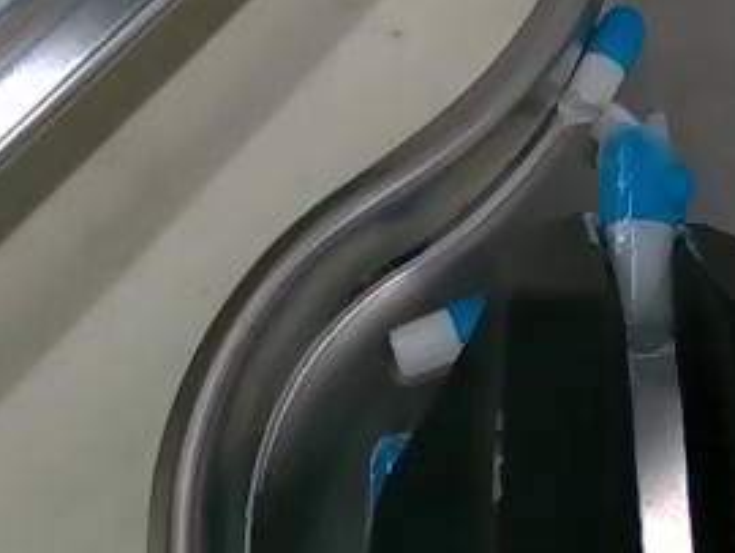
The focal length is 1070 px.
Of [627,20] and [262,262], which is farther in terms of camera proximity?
[627,20]

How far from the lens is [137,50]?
172 mm

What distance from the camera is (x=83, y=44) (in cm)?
14.8

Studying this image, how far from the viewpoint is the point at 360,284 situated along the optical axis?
0.15 m

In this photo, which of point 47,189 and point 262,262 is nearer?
point 262,262

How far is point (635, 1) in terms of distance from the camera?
16.5cm

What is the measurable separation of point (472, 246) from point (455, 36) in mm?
40

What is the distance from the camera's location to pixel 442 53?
0.17 meters

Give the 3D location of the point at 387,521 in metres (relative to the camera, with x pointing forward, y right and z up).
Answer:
(0.068, 0.001, -0.015)

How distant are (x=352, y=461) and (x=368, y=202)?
3.5 centimetres

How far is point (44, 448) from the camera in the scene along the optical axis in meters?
0.16

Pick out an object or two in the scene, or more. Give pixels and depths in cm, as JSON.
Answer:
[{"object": "blue-white capsule", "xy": [638, 181], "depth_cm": 10.0}]

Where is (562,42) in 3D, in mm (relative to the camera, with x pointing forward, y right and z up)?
(148, 28, 33)

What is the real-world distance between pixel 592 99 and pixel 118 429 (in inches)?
3.22

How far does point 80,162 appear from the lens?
167mm

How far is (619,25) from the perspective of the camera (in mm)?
161
